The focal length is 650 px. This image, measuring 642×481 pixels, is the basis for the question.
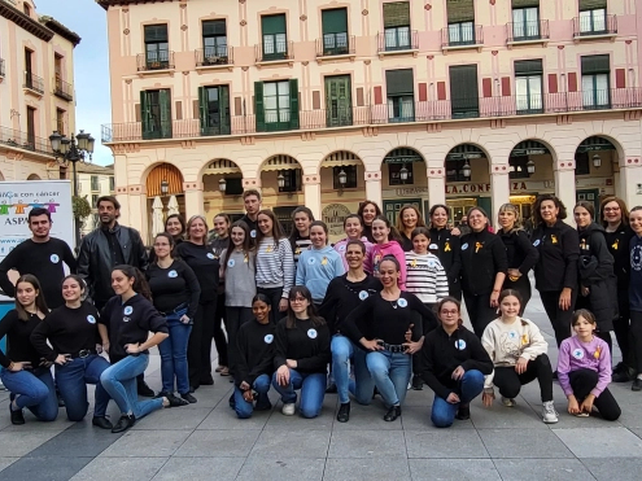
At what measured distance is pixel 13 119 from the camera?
30615 mm

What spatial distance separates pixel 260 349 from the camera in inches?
236

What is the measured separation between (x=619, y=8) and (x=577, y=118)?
4.85 metres

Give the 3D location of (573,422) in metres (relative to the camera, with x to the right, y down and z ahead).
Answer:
(2.14, 1.54, 5.59)

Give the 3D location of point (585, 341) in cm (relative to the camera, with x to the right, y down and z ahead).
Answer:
(235, 90, 589)

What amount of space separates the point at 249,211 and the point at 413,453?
3.57 meters

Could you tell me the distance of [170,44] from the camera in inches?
1134

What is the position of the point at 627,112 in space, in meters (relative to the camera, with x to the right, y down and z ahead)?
(12.62, -5.30, 27.33)

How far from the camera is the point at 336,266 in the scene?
266 inches

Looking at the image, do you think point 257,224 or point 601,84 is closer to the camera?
point 257,224

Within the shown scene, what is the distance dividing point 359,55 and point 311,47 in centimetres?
211

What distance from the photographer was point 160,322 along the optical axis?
19.3 feet

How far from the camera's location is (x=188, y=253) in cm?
708

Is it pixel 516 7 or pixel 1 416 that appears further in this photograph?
pixel 516 7

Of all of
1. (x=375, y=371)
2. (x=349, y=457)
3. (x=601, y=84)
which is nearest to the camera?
(x=349, y=457)

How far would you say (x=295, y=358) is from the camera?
19.7ft

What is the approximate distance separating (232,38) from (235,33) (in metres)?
0.26

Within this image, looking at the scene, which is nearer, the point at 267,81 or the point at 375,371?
the point at 375,371

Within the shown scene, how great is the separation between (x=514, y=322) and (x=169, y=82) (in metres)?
25.5

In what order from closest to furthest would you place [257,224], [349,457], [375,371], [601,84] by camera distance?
[349,457], [375,371], [257,224], [601,84]

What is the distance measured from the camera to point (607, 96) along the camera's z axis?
27.6 m

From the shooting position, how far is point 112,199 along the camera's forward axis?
678cm

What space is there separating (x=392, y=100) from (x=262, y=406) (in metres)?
23.8
